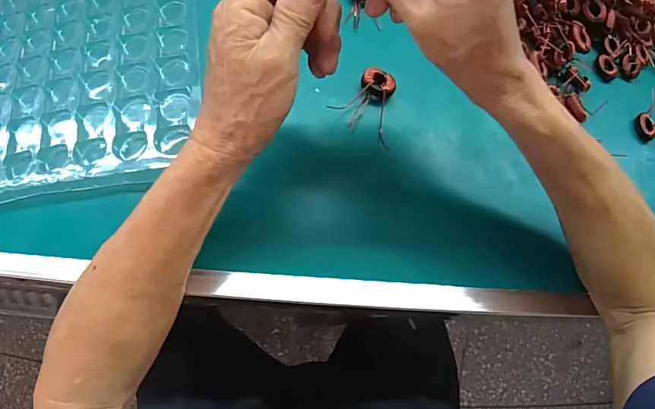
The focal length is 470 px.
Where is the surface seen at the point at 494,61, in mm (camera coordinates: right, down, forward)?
(96, -79, 241)

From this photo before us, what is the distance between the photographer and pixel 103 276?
0.264 meters

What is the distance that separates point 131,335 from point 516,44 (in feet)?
0.954

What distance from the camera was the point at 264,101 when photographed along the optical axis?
24.7 cm

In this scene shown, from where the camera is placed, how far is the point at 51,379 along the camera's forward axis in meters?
0.251

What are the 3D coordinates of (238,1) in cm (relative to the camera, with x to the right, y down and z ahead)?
(-4.3, -11.2, 23.6)

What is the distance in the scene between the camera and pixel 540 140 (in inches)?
10.53

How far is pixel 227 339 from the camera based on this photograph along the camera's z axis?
20.14 inches

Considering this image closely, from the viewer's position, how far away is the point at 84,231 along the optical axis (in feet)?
1.109

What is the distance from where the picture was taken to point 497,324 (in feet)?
3.551

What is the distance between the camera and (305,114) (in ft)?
1.241

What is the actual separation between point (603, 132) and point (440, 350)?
303 millimetres

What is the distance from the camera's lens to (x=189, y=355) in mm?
487

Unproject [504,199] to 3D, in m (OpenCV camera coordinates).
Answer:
(0.154, -0.007, 0.383)
